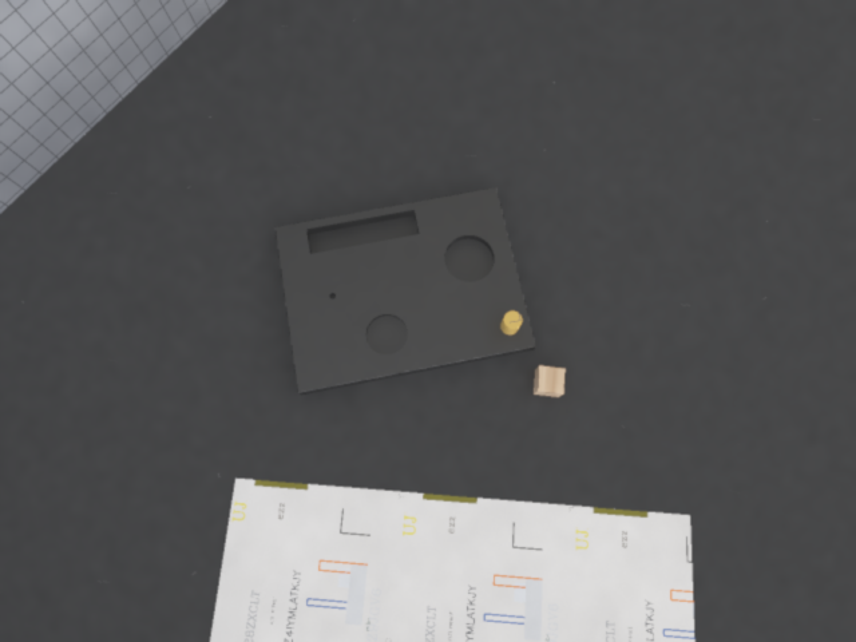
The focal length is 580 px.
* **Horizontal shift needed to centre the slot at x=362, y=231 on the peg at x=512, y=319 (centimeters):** 12.4 centimeters
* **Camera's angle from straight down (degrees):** 15 degrees
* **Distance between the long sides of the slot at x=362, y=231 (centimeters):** 1.9 centimeters
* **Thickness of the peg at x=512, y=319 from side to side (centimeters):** 1.2 centimeters
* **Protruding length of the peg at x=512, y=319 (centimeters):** 1.7 centimeters
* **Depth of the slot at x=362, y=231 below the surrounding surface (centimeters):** 0.9 centimeters
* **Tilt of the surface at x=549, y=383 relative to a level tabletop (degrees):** 0 degrees
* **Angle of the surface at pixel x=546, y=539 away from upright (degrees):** 90 degrees
